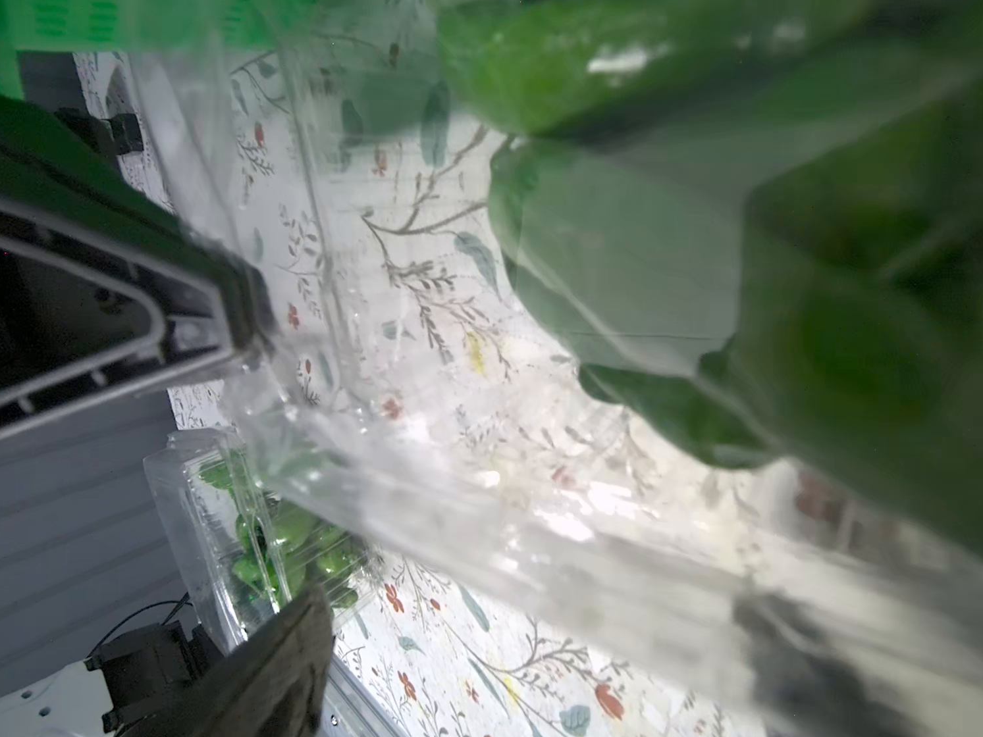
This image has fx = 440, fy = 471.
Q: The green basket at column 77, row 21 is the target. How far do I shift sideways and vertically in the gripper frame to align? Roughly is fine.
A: left by 14 cm, up by 11 cm
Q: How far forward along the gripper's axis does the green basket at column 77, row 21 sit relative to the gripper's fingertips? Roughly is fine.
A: approx. 9 cm
